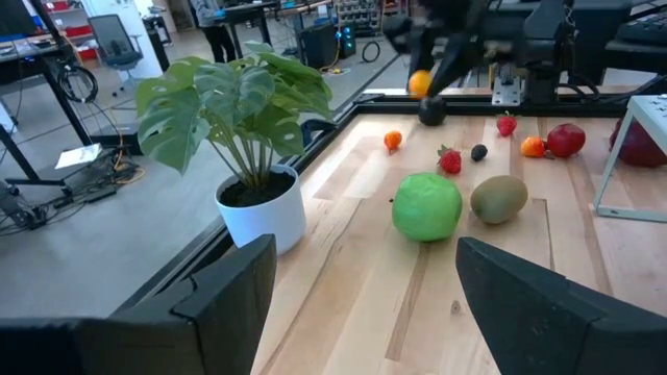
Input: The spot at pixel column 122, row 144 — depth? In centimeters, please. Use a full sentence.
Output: From the lens, the spot at pixel column 122, row 144 is about 298.0cm away.
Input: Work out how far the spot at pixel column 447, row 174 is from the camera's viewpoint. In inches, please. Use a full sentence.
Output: The distance between the lens and the spot at pixel column 447, row 174 is 20.0in.
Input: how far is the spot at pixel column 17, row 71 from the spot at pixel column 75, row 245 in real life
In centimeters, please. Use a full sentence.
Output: Measured point to point, the spot at pixel column 75, row 245 and the spot at pixel column 17, row 71 are 135.5cm apart.
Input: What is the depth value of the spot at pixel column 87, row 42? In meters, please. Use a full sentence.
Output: Looking through the camera, the spot at pixel column 87, row 42 is about 5.538m away.
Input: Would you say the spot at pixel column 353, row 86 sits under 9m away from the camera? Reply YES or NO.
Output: YES
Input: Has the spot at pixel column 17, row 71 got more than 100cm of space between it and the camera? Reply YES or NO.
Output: YES
